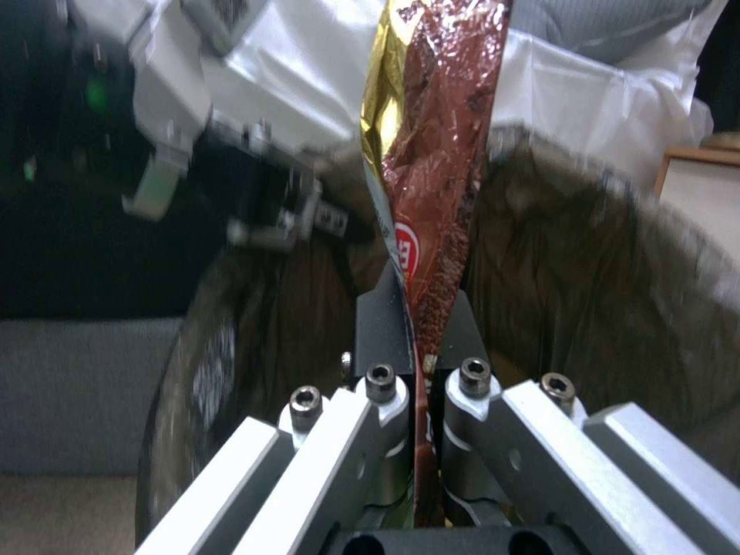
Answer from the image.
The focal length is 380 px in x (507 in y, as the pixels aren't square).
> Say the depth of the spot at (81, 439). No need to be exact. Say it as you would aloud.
Forty-five centimetres
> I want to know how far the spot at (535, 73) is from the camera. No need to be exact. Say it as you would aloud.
Fifty-seven centimetres
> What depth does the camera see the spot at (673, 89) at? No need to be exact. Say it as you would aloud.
Sixty-seven centimetres
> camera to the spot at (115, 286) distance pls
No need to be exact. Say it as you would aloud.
Forty-three centimetres
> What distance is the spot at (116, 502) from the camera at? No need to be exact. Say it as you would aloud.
Forty-four centimetres
